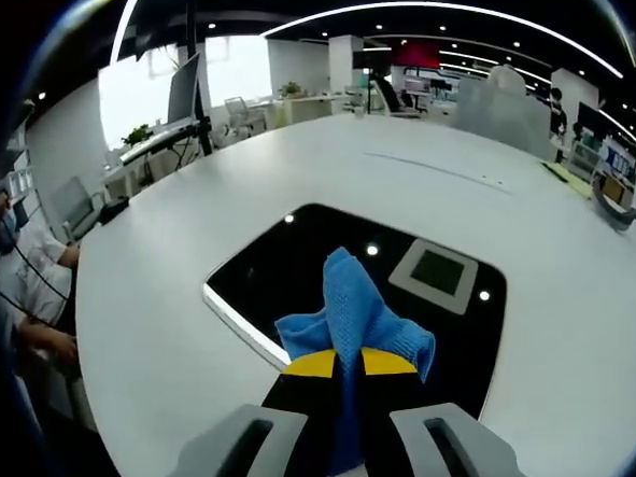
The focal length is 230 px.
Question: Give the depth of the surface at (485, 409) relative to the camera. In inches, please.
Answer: 3.1

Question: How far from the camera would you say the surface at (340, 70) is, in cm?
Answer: 476.3

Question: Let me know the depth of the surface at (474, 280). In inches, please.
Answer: 6.1

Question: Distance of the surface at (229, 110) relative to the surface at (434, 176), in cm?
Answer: 414.8

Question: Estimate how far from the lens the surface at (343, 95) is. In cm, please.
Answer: 356.6

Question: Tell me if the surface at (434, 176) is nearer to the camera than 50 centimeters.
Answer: yes

